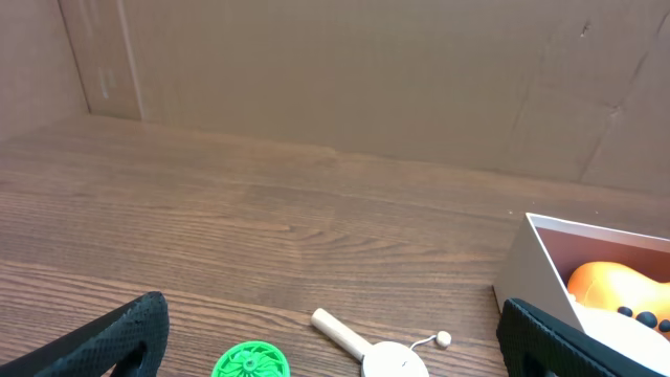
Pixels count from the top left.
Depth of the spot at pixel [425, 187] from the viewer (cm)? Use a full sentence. The image puts the spot at pixel [425, 187] at a depth of 52.9 cm.
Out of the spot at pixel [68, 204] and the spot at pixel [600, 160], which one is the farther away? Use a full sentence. Seen from the camera, of the spot at pixel [68, 204] and the spot at pixel [600, 160] the further one is the spot at pixel [600, 160].
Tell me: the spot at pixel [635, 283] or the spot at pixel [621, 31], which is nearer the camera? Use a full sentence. Of the spot at pixel [635, 283] and the spot at pixel [621, 31], the shallower in depth is the spot at pixel [635, 283].
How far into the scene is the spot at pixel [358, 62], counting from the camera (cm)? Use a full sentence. The spot at pixel [358, 62] sits 54.3 cm from the camera.
